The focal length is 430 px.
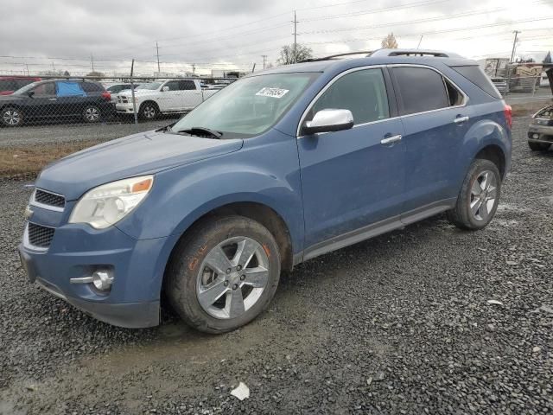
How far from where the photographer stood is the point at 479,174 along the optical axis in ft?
14.4

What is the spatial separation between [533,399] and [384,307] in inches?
44.0

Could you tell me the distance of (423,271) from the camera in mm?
3740

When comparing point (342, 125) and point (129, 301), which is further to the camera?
point (342, 125)

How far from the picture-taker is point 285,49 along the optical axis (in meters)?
71.3

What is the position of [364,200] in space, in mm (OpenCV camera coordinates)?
(699, -59, 3436)

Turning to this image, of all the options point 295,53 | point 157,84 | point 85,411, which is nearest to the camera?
point 85,411

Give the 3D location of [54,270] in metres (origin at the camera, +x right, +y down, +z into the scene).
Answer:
(-1.30, 0.37, 2.53)

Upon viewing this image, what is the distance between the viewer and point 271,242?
9.62 feet

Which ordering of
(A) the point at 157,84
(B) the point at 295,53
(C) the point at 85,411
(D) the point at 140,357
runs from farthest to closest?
(B) the point at 295,53
(A) the point at 157,84
(D) the point at 140,357
(C) the point at 85,411

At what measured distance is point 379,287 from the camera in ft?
11.3

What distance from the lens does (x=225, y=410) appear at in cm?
219

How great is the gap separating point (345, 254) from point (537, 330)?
1737mm

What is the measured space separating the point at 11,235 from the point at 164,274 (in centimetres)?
307

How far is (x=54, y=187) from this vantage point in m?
2.67

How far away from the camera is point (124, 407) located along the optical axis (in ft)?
7.31

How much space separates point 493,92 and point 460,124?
0.83 metres

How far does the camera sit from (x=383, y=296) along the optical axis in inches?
130

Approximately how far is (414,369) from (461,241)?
2309 millimetres

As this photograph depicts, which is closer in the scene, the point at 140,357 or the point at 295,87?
the point at 140,357

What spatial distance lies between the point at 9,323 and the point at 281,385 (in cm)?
200

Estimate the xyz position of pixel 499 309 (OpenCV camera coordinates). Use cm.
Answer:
(158, 72, 304)

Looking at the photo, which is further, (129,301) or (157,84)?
(157,84)
